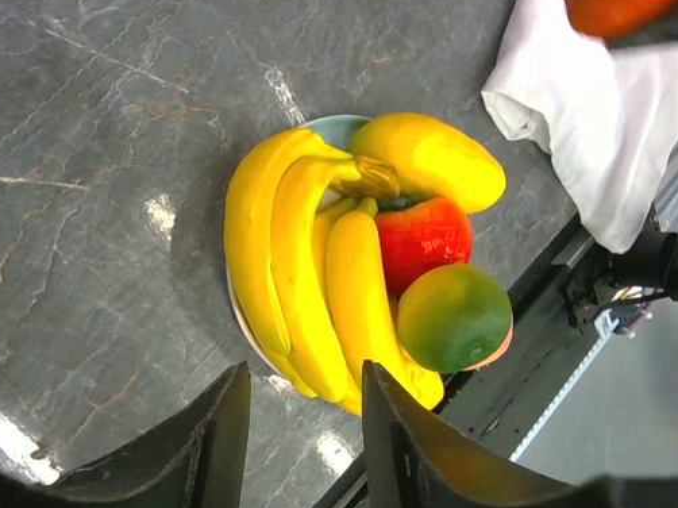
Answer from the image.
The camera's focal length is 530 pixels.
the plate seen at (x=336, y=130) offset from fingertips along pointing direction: 0.262 m
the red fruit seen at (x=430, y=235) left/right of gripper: right
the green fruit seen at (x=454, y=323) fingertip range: 0.195 m
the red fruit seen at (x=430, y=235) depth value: 0.354 m
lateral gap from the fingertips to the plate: 0.022 m to the right
